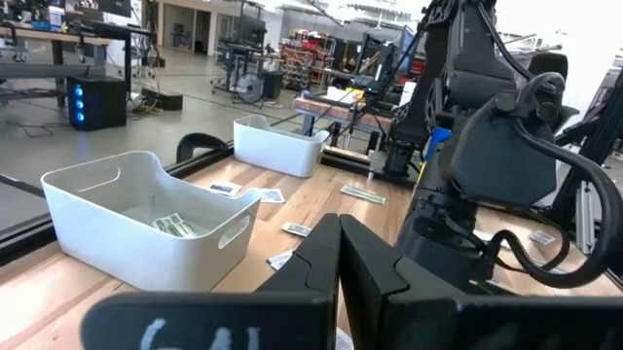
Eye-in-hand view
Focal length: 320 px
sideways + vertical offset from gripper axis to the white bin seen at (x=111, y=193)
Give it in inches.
It's 10.4 inches to the left and 3.7 inches down in the gripper's frame.
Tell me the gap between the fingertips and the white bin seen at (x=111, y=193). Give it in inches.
15.1 inches, roughly.
